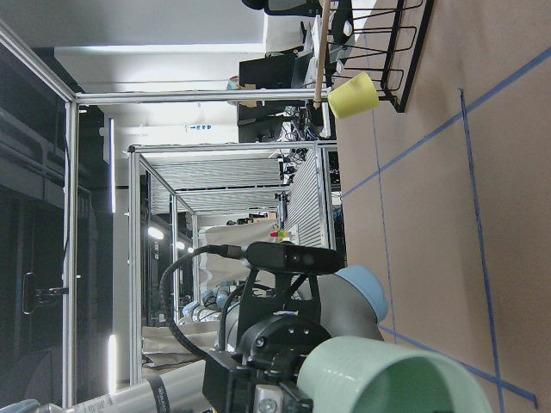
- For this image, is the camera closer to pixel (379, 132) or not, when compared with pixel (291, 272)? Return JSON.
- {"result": false}
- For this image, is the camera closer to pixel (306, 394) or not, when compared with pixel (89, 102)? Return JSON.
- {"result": true}
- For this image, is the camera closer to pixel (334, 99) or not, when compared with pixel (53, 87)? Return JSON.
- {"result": true}
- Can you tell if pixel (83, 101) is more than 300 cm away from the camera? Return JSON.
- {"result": false}
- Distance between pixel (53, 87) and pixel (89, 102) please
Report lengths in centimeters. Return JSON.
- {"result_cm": 13.2}
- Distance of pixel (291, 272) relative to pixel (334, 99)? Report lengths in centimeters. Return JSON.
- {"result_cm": 54.0}
